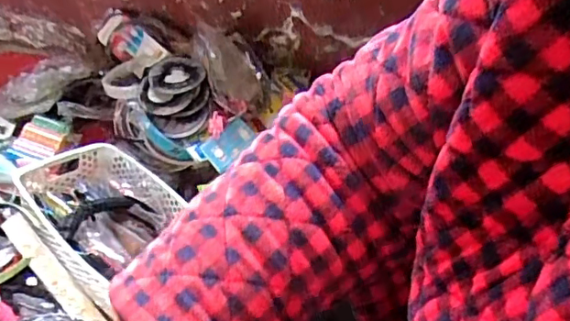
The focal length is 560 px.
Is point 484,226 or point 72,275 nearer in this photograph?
point 484,226

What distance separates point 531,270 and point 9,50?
148.9 cm

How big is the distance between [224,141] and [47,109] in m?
0.384

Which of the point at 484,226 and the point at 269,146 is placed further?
the point at 269,146

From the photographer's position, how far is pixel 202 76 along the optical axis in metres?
0.961

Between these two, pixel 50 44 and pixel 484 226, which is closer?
pixel 484 226

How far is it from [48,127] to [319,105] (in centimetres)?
85.8

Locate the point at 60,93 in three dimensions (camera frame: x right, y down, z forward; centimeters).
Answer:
(-43.5, -13.0, 108.2)

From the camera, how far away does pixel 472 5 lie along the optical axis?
0.825 ft

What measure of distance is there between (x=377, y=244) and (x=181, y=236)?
119 mm

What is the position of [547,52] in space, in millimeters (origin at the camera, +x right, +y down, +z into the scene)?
(89, -37, 194)

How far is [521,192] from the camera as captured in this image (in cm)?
22.4

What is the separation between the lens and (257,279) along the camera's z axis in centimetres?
30.8

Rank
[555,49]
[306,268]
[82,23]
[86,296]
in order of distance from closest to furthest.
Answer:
1. [555,49]
2. [306,268]
3. [86,296]
4. [82,23]

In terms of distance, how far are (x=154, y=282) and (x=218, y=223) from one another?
48 millimetres

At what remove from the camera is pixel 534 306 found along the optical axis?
0.683 feet

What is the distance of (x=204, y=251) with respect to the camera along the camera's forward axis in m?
0.312

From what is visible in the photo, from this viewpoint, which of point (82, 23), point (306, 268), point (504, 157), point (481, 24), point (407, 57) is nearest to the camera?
point (504, 157)

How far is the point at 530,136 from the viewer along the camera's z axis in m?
0.213

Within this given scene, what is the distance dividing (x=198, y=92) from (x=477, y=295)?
0.771 meters

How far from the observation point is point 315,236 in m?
0.321

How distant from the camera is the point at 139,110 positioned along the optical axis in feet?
3.116

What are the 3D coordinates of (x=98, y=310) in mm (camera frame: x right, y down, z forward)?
(-276, 221, 819)
